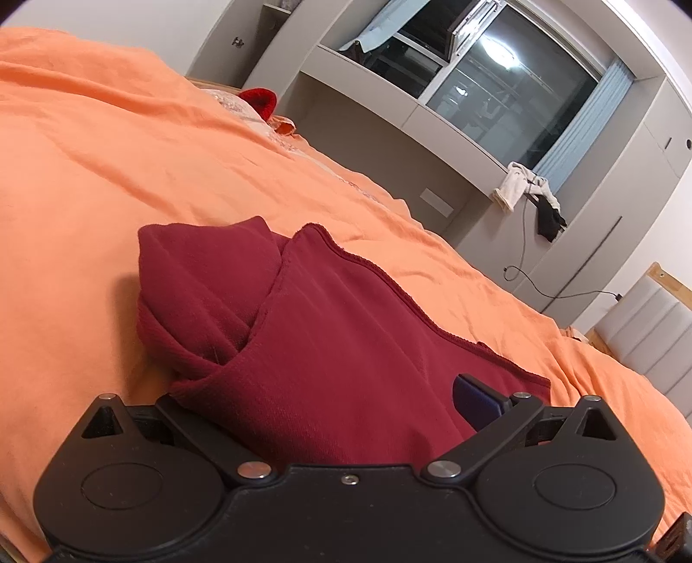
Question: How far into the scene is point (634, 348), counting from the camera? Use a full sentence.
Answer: Point (634, 348) is at a depth of 1139 mm.

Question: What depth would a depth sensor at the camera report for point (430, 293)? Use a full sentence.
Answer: The depth of point (430, 293) is 455 mm.

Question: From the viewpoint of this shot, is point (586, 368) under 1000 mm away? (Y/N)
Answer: Y

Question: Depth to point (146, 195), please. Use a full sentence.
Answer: The estimated depth of point (146, 195) from the camera is 193 mm.

